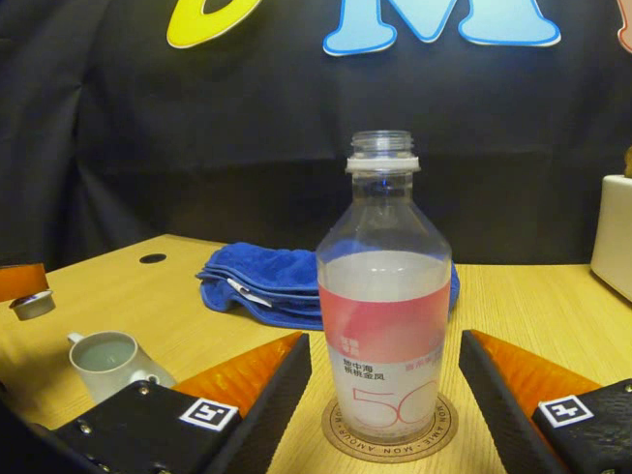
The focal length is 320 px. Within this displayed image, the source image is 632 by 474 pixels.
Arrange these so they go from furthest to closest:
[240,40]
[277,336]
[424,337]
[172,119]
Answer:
[172,119], [240,40], [277,336], [424,337]

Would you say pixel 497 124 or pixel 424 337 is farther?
pixel 497 124

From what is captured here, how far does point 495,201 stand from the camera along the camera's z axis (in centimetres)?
37.7

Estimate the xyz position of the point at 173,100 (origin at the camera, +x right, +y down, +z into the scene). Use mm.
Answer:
(-321, -310, 554)

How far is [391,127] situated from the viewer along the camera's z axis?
1.329 ft

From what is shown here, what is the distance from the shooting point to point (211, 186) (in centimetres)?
59.8

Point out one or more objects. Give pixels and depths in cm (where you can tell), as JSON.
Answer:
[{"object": "wooden table", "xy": [595, 352], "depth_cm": 17.4}, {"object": "round cork coaster", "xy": [389, 442], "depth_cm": 14.9}, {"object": "teapot", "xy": [105, 357]}, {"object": "folded blue towel", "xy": [265, 284], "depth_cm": 35.8}, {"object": "clear water bottle", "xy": [384, 315]}, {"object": "lid", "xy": [33, 304]}]

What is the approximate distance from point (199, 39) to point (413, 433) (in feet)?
2.463

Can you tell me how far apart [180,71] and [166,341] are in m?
0.578

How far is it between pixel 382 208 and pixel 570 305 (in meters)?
0.314

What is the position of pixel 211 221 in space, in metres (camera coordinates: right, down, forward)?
(-0.223, -0.033, 0.634)

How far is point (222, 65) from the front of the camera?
501mm

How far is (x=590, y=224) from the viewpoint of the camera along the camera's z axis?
318 mm

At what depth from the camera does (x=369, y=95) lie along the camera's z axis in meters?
0.405

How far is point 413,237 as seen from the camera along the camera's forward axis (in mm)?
110

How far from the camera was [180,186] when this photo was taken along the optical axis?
2.053 feet

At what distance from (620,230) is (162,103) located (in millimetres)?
843

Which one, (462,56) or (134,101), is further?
(134,101)
